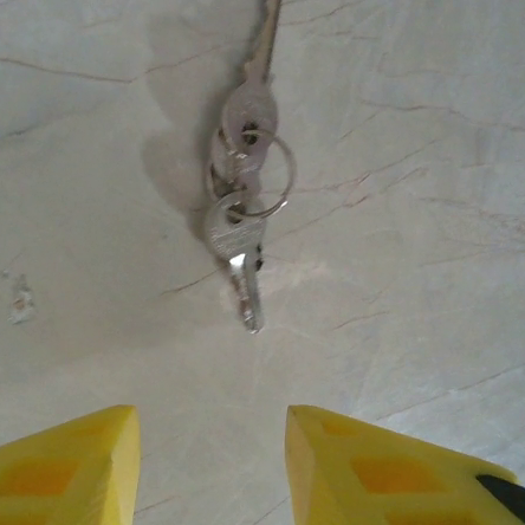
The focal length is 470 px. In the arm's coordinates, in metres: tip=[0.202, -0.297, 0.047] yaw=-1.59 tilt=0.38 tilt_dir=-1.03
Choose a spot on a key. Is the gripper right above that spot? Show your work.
Key: at (238, 235)
Going straight down, the gripper lands at: (175, 361)
Error right in the picture ≈ 0.016 m
Error up in the picture ≈ 0.032 m
Picture right, in the arm's axes = (cos(yaw), sin(yaw)) = (cos(-1.59), sin(-1.59)) = (-0.019, -1.000)
Picture up, in the arm's axes = (-sin(yaw), cos(yaw)) = (1.000, -0.019)
Move = error right × picture right + error up × picture up = 0.016 × (-0.019, -1.000) + 0.032 × (1.000, -0.019) = (0.032, -0.017) m
New position = tip + move = (0.202, -0.297) + (0.032, -0.017) = (0.234, -0.314) m
Length of the move = √(0.032² + (-0.017)²) = 0.036 m
Lined up (within 0.02 m)? 0.036 ≥ 0.02, so no
